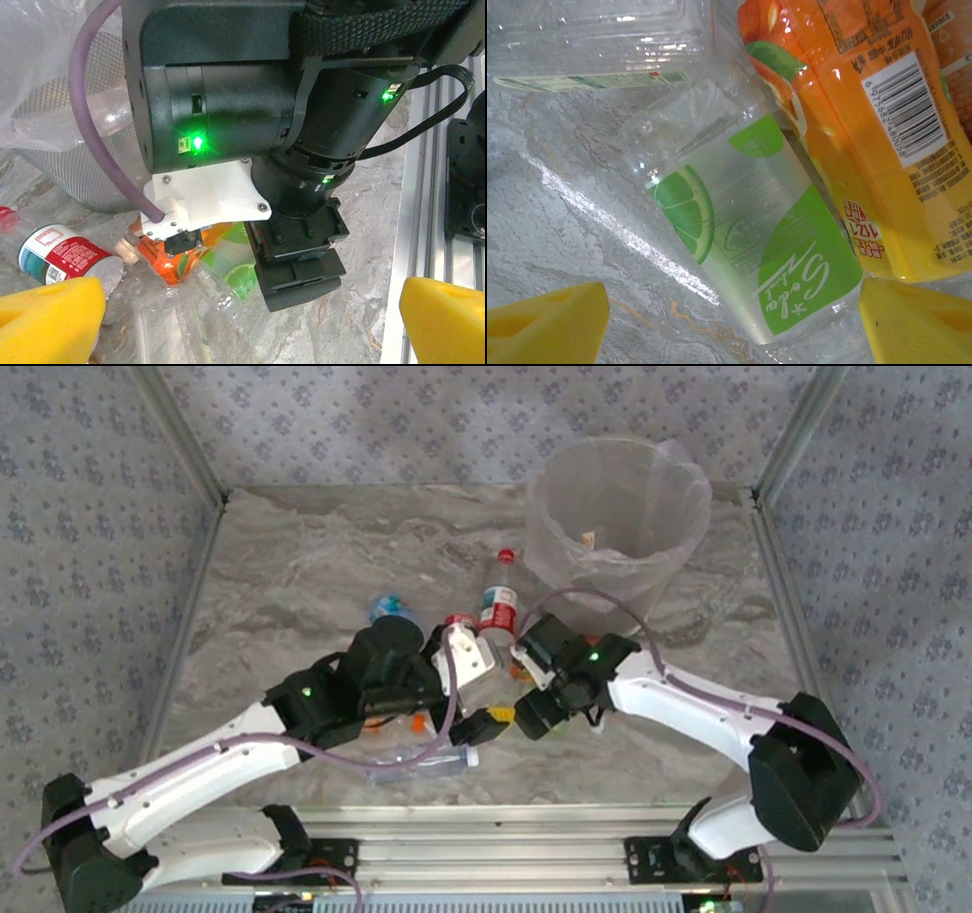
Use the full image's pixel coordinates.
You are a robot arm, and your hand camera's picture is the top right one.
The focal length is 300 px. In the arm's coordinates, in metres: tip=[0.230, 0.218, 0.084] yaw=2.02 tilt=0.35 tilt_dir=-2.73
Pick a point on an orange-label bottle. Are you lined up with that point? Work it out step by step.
Orange-label bottle: at (866, 136)
Where the gripper would land: (732, 276)
Gap right in the picture ~ 0.047 m
Gap up in the picture ~ 0.049 m
Picture right, in the arm's axes = (cos(yaw), sin(yaw)) = (cos(2.02), sin(2.02)) = (-0.434, 0.901)
Picture up, in the arm's axes = (-sin(yaw), cos(yaw)) = (-0.901, -0.434)
Move = gap right * picture right + gap up * picture up = 0.047 * (-0.434, 0.901) + 0.049 * (-0.901, -0.434) = (-0.065, 0.021) m
New position = tip + move = (0.230, 0.218) + (-0.065, 0.021) = (0.165, 0.239) m
Length of the move = sqrt((-0.065)**2 + 0.021**2) = 0.068 m
Lined up (within 0.02 m)? 0.068 >= 0.02, so no
